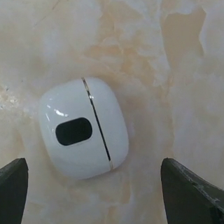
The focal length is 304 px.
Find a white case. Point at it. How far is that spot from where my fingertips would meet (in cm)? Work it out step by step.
Where the fingertips would meet: pixel (94, 169), depth: about 14.9 cm
White case: pixel (83, 138), depth: about 15.6 cm
Forward = object depth - fingertip depth = 15.6 - 14.9 = 0.7 cm
Right of the fingertips: about -0.6 cm
Down from the fingertips: about -1.5 cm
Total distance = sqrt(forward^2 + right^2 + down^2) = sqrt(0.7^2 + (-0.6)^2 + (-1.5)^2) = 1.8 cm
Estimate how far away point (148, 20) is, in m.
0.187
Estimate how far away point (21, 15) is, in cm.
17.7
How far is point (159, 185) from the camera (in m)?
0.186
